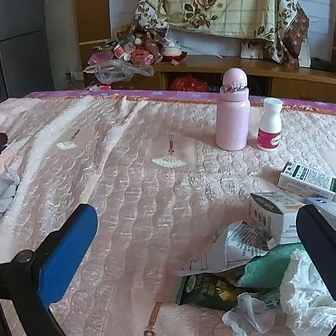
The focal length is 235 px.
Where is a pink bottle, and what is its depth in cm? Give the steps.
Pixel: (233, 115)
Endpoints: (230, 150), (236, 67)
Size in the image = √((236 − 230)² + (150 − 67)²) = 83 px
Real size ≈ 17.2 cm
Depth = focal length × real size ÷ size in the image = 235 × 17.2 ÷ 83 = 48.7 cm
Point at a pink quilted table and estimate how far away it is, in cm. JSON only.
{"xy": [126, 182], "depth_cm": 40.4}
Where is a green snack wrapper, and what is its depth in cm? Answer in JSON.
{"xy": [206, 289], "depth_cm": 21.1}
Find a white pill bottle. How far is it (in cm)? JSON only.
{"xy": [270, 125], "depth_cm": 46.5}
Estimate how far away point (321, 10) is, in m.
1.373
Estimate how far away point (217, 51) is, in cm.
168.0
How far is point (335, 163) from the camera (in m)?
0.442
